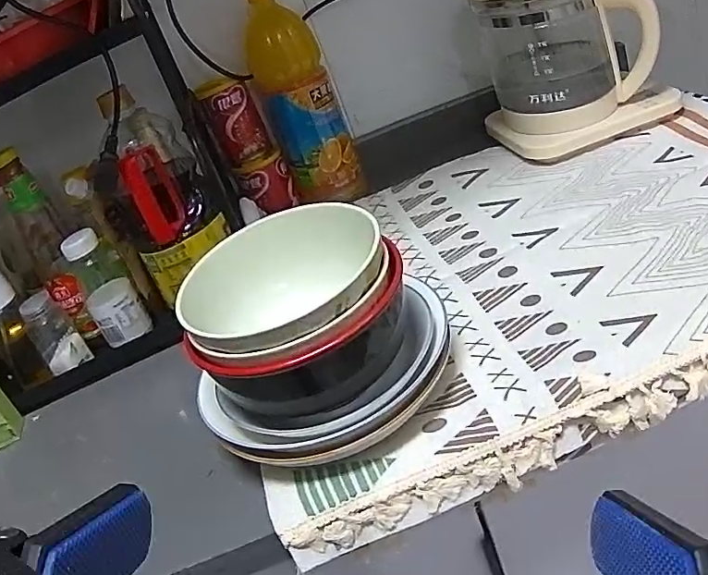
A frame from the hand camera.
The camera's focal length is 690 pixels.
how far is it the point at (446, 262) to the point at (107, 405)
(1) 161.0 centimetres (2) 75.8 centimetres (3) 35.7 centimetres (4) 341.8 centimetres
3
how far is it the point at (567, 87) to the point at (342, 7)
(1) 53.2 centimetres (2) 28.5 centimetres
2
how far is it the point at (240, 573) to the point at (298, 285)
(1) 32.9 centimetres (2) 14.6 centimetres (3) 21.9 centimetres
3
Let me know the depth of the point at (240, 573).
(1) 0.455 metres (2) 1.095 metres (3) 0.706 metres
1
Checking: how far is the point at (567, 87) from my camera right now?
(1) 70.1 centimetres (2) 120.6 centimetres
1
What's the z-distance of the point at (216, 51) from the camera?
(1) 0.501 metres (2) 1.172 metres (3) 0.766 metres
3
